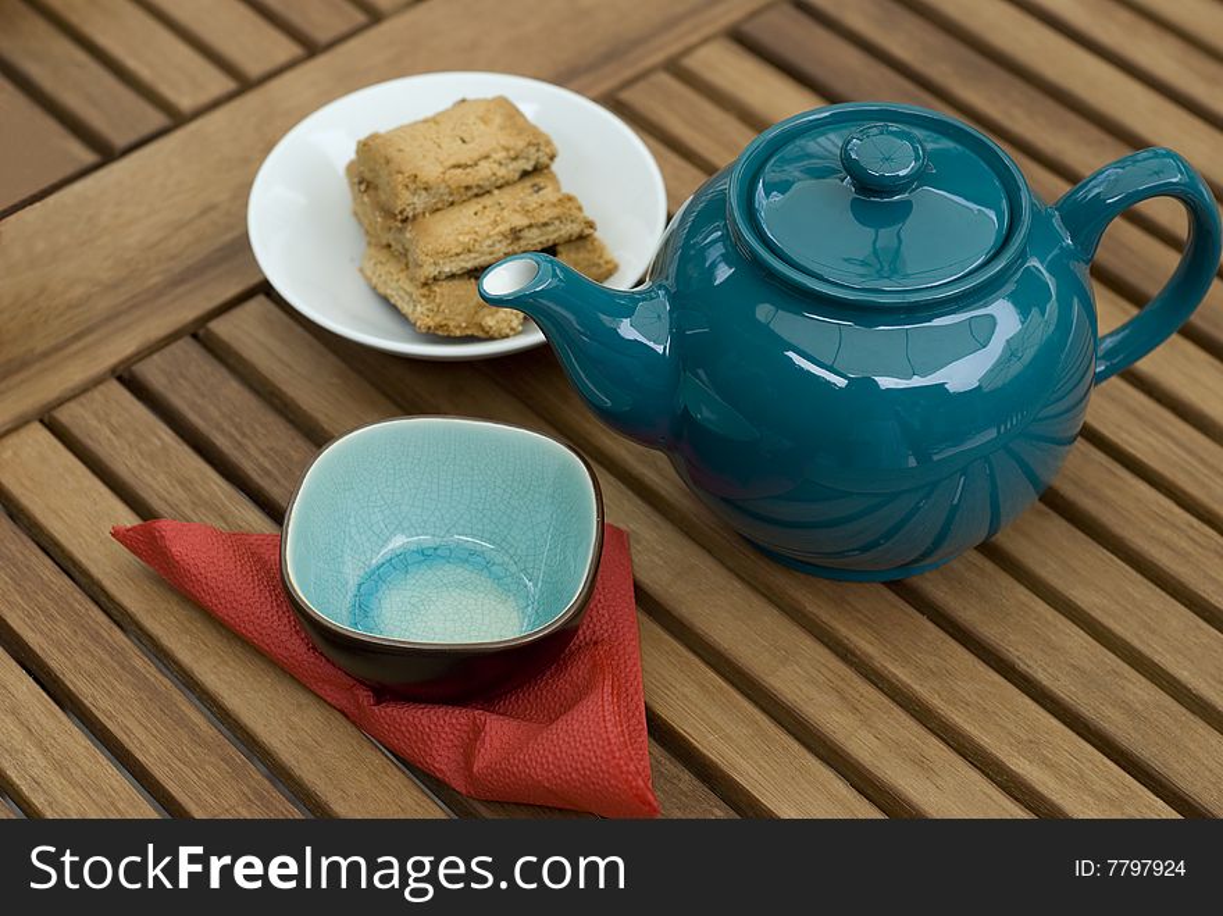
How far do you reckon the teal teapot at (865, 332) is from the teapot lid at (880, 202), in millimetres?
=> 42
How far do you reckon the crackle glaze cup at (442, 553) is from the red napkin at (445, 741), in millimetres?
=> 72
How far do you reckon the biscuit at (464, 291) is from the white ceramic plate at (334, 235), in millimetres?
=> 77
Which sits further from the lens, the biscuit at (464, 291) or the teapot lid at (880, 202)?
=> biscuit
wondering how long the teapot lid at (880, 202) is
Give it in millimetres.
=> 90
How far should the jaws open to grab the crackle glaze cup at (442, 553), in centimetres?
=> 9.4
